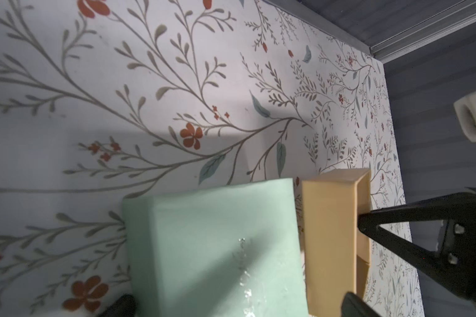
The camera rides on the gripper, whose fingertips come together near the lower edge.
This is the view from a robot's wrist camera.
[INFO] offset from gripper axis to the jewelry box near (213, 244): Left by 1.0 cm and up by 2.6 cm
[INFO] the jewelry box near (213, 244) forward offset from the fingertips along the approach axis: 0.7 cm
